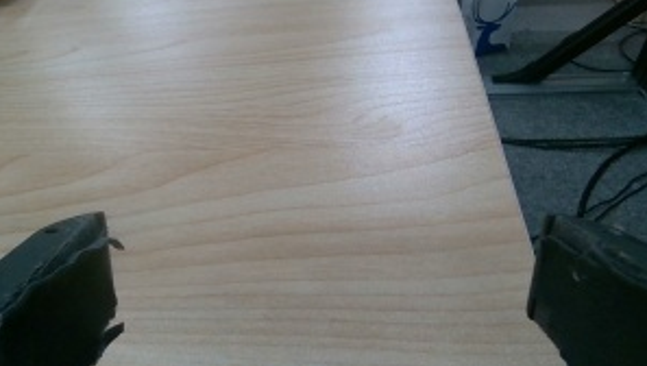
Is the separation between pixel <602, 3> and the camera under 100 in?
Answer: yes
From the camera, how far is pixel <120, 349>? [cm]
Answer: Roughly 13 cm.
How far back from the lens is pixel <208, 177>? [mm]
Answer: 177 mm, roughly.
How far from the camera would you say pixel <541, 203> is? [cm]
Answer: Roughly 88 cm.
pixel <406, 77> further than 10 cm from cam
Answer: yes
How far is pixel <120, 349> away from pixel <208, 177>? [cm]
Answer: Estimated: 7 cm.
